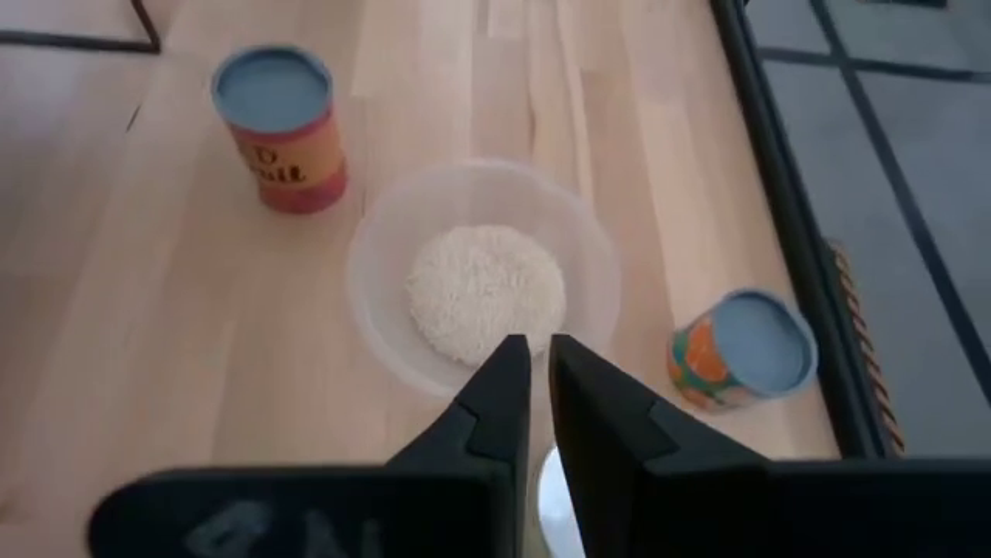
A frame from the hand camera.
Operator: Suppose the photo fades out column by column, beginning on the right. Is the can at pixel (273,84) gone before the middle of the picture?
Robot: No
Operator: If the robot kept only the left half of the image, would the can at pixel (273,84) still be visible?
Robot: Yes
